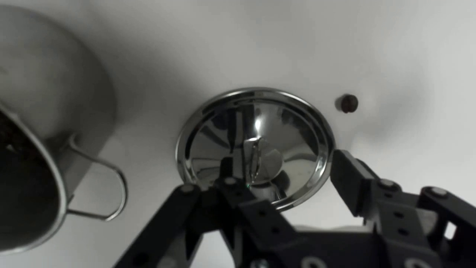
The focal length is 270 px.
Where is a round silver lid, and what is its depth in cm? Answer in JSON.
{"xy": [257, 137], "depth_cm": 16.4}
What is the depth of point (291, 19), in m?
0.137
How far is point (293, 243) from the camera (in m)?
0.080
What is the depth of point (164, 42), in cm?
14.1
